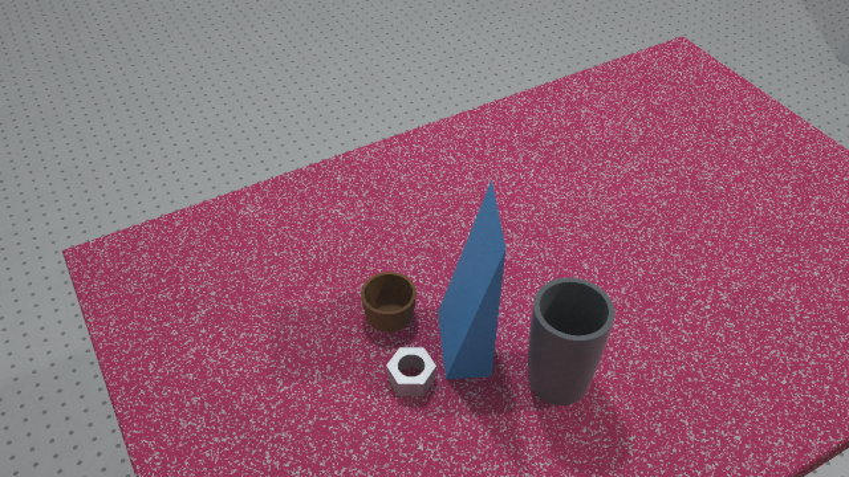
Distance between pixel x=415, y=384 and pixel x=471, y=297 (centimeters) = 9
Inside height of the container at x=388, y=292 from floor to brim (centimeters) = 3
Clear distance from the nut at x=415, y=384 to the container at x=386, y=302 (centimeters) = 3
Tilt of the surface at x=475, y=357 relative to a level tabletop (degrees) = 90
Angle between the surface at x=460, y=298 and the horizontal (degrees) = 76
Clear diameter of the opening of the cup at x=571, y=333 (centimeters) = 6
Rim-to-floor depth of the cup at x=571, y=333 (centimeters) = 10
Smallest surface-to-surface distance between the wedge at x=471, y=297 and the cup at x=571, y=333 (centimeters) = 3
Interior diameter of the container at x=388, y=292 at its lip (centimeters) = 5
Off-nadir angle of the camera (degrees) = 44
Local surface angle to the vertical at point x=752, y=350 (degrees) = 90
